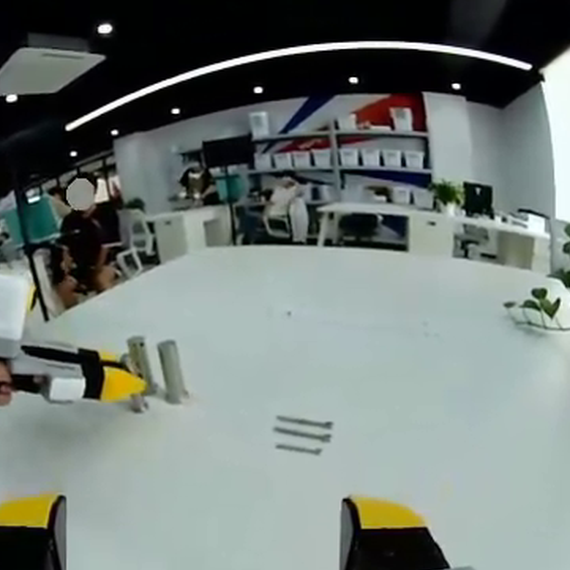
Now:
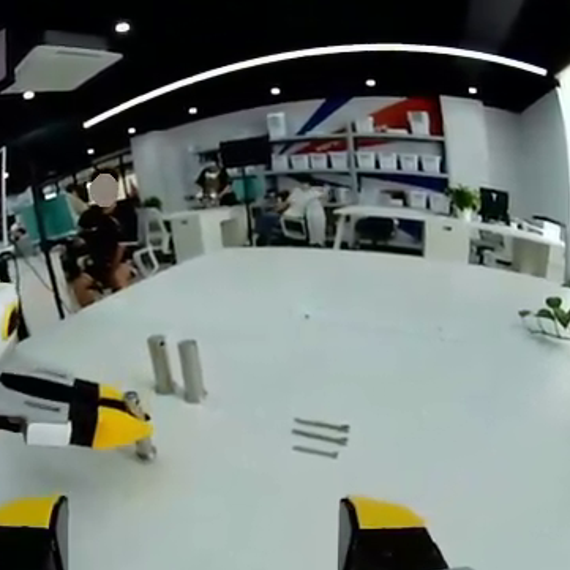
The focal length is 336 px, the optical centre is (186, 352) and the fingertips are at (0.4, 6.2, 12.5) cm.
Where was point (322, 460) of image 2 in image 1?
[305, 457]
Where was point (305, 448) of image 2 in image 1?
[288, 446]
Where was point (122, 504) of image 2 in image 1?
[113, 502]
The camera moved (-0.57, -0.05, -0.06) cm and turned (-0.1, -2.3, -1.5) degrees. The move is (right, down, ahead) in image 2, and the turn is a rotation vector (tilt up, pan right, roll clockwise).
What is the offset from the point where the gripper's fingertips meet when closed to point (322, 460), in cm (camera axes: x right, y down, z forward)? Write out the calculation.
Same point in image 1: (305, 457)
Lens distortion: too large to triangulate
Estimated depth: about 24.6 cm
Right of the camera: about 11.0 cm
Down from the camera: about 8.8 cm
From the fingertips = (right, down, depth) - fingertips = (11.0, 8.8, 24.6) - (0.4, 6.2, 12.5) = (10.6, 2.6, 12.1) cm
Between the fingers? no
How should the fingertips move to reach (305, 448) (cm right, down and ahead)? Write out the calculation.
Same point in image 1: (288, 446)
Lens distortion: too large to triangulate
Estimated depth: about 26.0 cm
Right of the camera: about 10.0 cm
Down from the camera: about 8.1 cm
From the fingertips = (right, down, depth) - fingertips = (10.0, 8.1, 26.0) - (0.4, 6.2, 12.5) = (9.6, 1.9, 13.5) cm
Between the fingers? no
